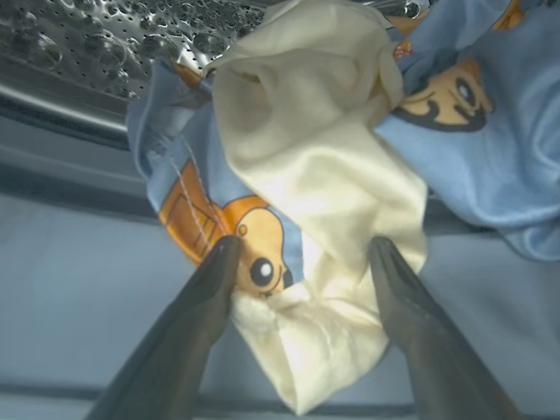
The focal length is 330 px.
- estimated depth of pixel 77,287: 0.108 m
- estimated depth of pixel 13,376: 0.094 m
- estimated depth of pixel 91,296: 0.108 m
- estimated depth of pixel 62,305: 0.105 m
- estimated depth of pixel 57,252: 0.112 m
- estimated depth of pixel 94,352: 0.100 m
